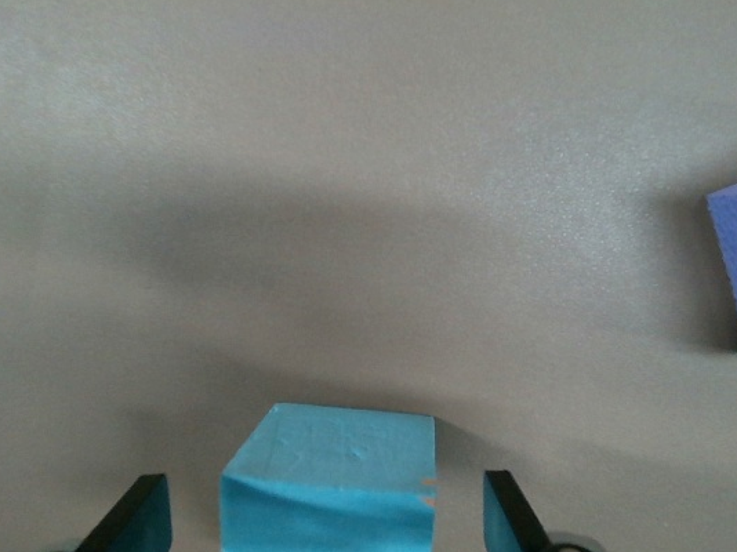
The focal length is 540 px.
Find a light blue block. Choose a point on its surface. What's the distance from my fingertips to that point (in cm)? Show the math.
Where the fingertips would meet: at (328, 479), depth ≈ 16.4 cm
Light blue block: at (327, 507), depth ≈ 14.3 cm
Forward = object depth - fingertip depth = 14.3 - 16.4 = -2.1 cm
Right of the fingertips ≈ 0.1 cm
Down from the fingertips ≈ 0.0 cm
Straight-line distance = sqrt(forward^2 + right^2 + down^2) = sqrt((-2.1)^2 + 0.1^2 + 0.0^2) = 2.1 cm
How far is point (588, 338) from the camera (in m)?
0.188
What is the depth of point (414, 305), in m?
0.193
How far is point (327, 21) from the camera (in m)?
0.184
